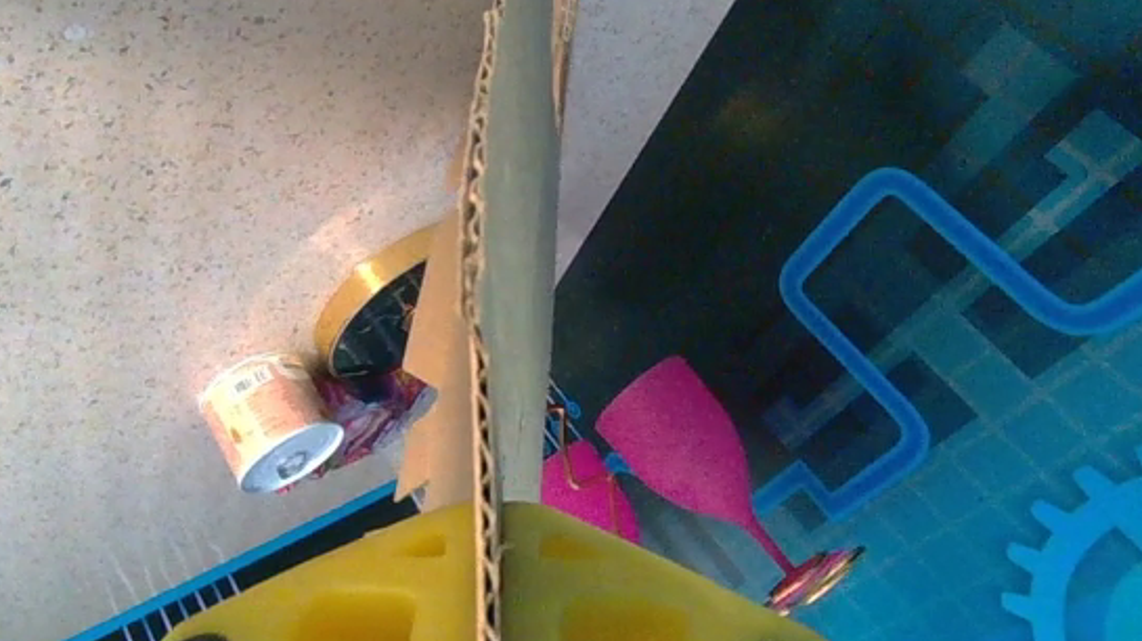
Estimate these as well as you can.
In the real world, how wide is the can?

Approx. 0.069 m

